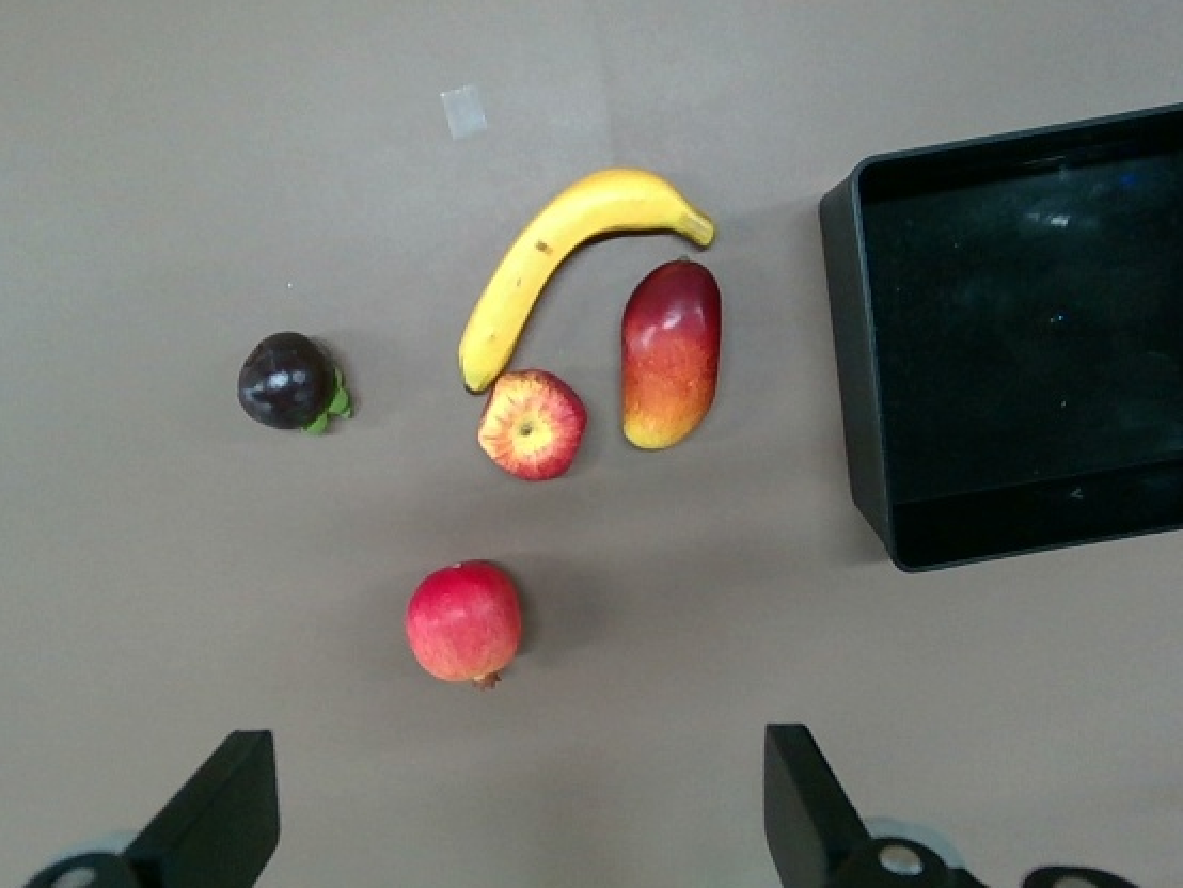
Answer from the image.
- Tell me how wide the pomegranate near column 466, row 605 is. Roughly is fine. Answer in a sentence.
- The real width of the pomegranate near column 466, row 605 is roughly 7 cm.
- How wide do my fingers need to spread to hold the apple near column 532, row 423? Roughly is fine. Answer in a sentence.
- The apple near column 532, row 423 has a width of 6 cm.
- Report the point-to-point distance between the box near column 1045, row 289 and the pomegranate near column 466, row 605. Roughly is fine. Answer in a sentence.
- The box near column 1045, row 289 and the pomegranate near column 466, row 605 sit about 44 cm from each other.
